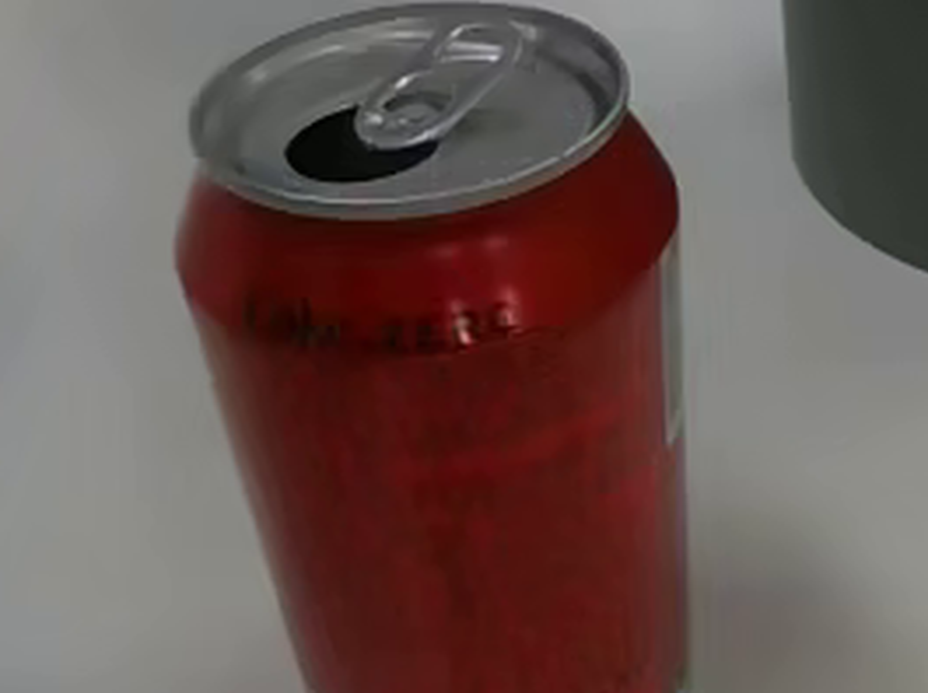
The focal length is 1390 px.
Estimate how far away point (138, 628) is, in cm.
27.4
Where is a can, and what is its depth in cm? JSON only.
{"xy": [439, 330], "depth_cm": 16.8}
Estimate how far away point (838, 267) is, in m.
0.37
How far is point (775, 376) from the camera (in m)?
0.33
